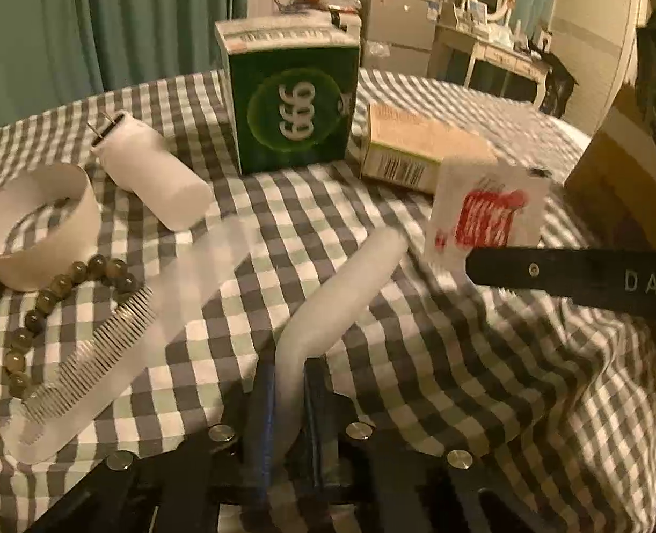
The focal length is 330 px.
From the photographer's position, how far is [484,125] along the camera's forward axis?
1.091 feet

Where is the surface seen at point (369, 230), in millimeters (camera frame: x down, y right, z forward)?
(-20, 23, 183)

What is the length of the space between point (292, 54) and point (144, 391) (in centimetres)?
17.5

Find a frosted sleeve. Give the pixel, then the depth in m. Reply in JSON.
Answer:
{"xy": [170, 304], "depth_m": 0.131}

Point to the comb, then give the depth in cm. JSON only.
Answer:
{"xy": [95, 363], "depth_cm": 10.7}

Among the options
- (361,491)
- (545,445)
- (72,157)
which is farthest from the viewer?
(72,157)

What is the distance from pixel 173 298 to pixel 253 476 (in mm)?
95

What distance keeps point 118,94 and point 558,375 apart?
1.352 feet

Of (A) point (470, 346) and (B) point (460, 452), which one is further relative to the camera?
(A) point (470, 346)

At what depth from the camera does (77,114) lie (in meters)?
0.229

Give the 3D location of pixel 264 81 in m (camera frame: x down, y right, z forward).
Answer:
(-0.100, -0.031, 0.156)

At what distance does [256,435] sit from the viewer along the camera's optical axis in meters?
0.075

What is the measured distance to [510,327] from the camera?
0.153m

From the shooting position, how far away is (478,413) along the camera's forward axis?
4.63 inches

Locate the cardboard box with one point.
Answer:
(632, 175)

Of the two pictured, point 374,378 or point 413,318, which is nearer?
point 374,378

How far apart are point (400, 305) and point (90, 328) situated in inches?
5.71

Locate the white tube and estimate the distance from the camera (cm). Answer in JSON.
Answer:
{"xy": [342, 288], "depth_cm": 14.3}

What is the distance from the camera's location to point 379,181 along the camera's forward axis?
0.703ft

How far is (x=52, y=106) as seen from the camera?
97.0cm

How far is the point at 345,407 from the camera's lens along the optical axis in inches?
3.59
